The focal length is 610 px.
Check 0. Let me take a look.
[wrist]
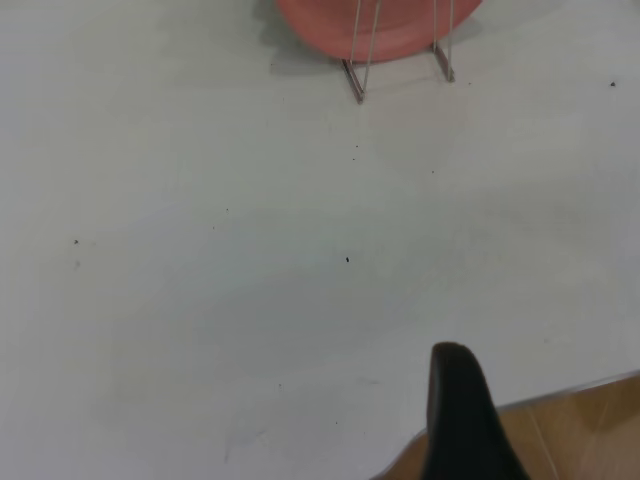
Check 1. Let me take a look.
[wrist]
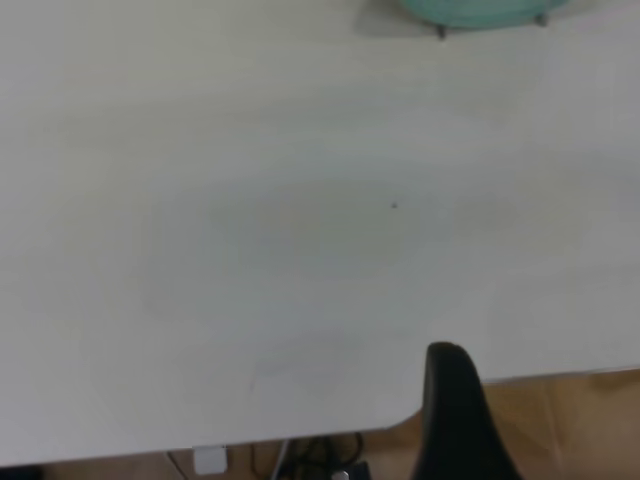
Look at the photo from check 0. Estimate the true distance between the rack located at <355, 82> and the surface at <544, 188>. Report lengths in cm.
Approx. 18.7 cm
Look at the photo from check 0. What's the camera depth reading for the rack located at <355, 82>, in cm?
Approx. 54.7 cm
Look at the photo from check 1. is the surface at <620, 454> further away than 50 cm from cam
Yes
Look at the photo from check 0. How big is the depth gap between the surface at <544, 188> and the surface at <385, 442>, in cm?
Approx. 8.5 cm
